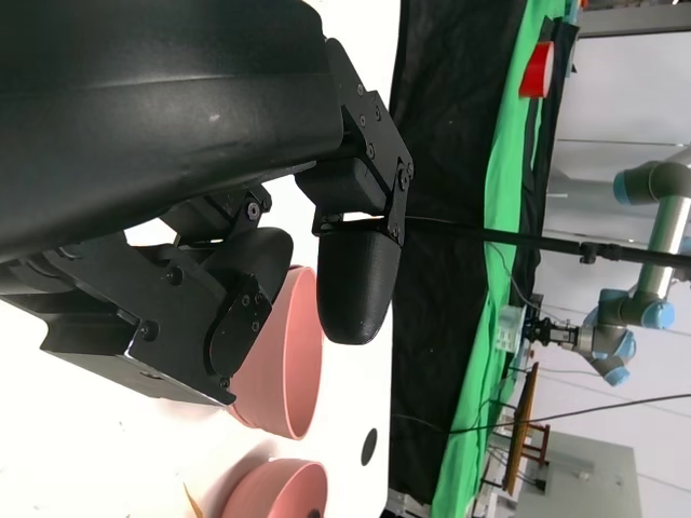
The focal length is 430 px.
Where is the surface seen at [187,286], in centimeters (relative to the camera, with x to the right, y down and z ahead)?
(-3.5, 0.6, 9.1)

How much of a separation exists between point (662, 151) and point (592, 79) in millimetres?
487

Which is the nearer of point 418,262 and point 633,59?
point 418,262

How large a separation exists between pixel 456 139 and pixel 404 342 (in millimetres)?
457

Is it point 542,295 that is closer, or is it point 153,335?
point 153,335

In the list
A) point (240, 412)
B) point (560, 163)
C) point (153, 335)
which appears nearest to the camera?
point (153, 335)

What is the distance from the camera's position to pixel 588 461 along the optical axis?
5.608ft

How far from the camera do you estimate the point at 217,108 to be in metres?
0.068

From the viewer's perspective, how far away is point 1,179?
1.98 inches

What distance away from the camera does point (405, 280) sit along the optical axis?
95.3cm

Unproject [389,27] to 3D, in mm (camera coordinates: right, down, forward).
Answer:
(47, -289, 529)

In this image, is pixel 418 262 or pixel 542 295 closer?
pixel 418 262

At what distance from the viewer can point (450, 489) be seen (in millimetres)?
1027

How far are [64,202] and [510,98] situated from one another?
838mm

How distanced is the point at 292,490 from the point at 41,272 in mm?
411

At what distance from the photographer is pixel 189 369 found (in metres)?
0.092

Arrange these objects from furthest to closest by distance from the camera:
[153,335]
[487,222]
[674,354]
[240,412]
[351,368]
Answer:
[674,354] → [487,222] → [351,368] → [240,412] → [153,335]

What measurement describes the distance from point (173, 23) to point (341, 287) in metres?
0.083

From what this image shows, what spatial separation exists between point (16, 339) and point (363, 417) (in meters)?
0.509

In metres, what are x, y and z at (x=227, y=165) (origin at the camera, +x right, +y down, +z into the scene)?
(-0.021, -0.016, 0.071)

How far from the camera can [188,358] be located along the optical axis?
9.2 centimetres

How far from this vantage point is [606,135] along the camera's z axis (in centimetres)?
209.8

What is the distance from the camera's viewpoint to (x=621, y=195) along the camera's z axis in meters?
1.801
